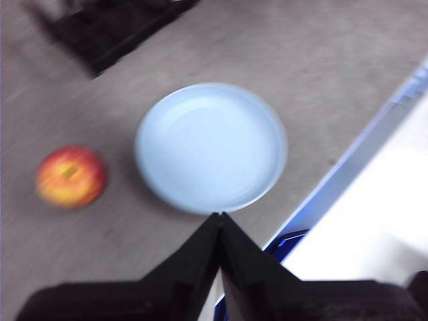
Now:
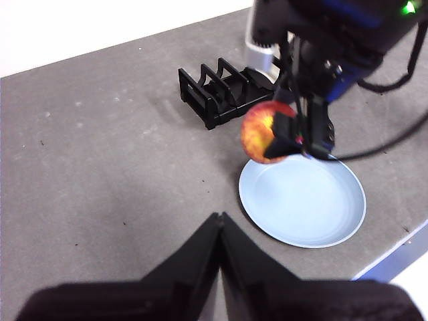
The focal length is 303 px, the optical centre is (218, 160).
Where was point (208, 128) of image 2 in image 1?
[93, 76]
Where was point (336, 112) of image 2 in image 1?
[248, 27]
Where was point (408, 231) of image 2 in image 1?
[333, 163]
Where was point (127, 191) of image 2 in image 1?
[1, 188]
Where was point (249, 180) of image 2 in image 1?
[153, 142]
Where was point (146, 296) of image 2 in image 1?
on the gripper
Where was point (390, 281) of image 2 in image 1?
[317, 225]
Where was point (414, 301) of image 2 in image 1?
[342, 241]
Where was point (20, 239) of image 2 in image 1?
out of view
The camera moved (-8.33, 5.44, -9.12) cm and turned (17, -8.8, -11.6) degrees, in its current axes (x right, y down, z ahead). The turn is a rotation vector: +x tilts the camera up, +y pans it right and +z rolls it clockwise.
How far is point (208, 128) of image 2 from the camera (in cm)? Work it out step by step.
In image 1: (93, 76)
Lens distortion: small
Without the rotation = (93, 76) rotated by (-17, 8.8, 11.6) degrees = (158, 152)
Parallax in x = 158 - 208 = -50 px
Pixels from centre = 158 - 218 = -60 px
Depth = (focal length * move right - pixels from centre * move ahead) / parallax = (303 * (-8.33) - (-60) * (-9.12)) / (-50) = (-2523.99 - 547.2) / (-50) = -3071.19 / (-50) = 61.4 cm
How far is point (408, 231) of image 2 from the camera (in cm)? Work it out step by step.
In image 1: (333, 163)
Lens distortion: small
Without the rotation = (333, 163) rotated by (-17, 8.8, 11.6) degrees = (386, 292)
Parallax in y = 292 - 231 = 61 px
Pixels from centre = 292 - 160 = 132 px
Depth = (focal length * move down - pixels from centre * move ahead) / parallax = (303 * 5.44 - 132 * (-9.12)) / 61 = (1648.32 - (-1203.84)) / 61 = 2852.16 / 61 = 46.8 cm
